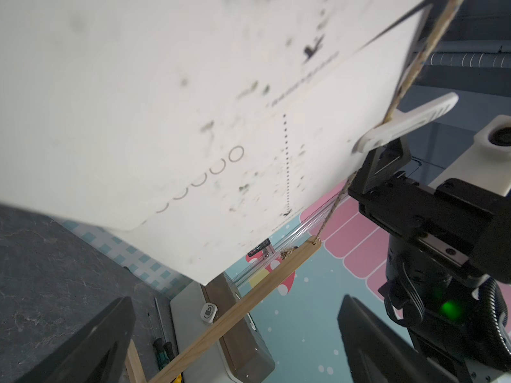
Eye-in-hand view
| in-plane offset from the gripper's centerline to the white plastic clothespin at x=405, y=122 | 101 millimetres right, then 62 millimetres up |
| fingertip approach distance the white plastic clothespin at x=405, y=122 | 67 millimetres |
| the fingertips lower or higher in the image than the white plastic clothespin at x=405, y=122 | lower |
